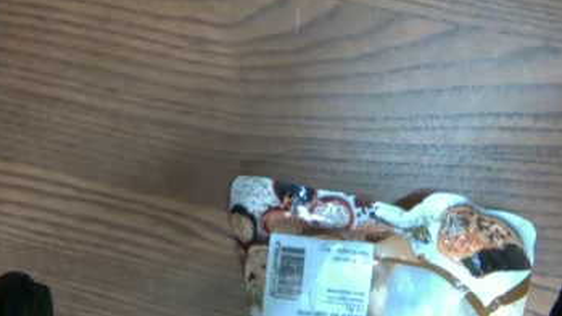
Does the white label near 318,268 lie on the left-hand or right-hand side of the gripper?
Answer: right
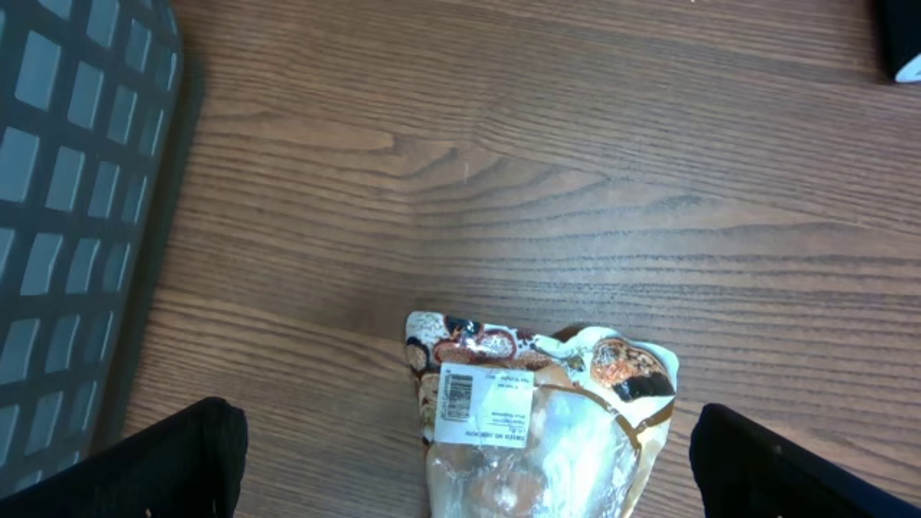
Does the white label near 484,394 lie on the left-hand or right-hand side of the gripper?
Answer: right
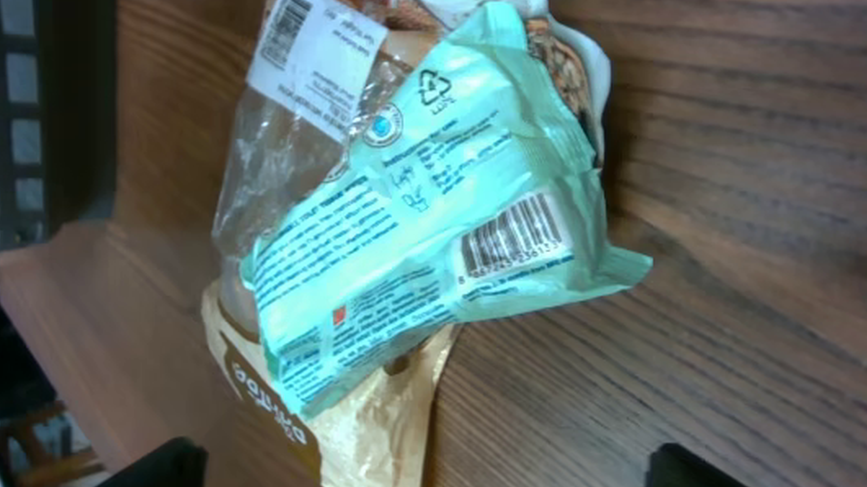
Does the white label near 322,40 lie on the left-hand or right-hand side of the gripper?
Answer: left
